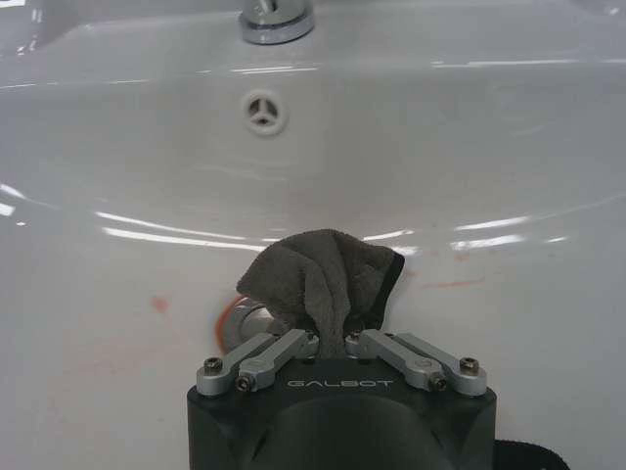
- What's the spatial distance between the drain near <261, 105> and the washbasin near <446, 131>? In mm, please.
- ~106 millimeters
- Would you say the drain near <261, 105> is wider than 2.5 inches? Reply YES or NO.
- NO
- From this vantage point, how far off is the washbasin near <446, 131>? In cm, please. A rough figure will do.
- ~21 centimeters
